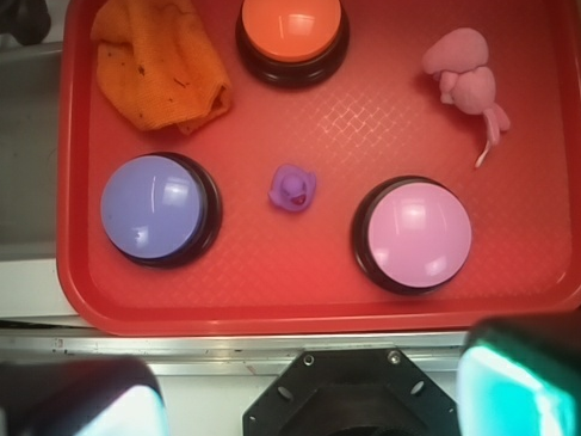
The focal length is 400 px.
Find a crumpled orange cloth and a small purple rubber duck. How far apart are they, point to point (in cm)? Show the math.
Crumpled orange cloth: pixel (155, 56), depth ≈ 27.0 cm
Small purple rubber duck: pixel (294, 186), depth ≈ 27.8 cm
Difference in the image plane ≈ 13.4 cm
Depth difference = 27.8 - 27.0 = 0.8 cm
Distance = √(difference in the image plane² + depth difference²) = √(13.4² + 0.8²) = 13.4 cm
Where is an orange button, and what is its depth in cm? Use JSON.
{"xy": [294, 22], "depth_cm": 27.4}
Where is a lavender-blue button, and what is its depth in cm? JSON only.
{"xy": [155, 209], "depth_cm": 26.9}
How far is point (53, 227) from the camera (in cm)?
30.4
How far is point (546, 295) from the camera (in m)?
0.299
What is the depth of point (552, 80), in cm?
31.2
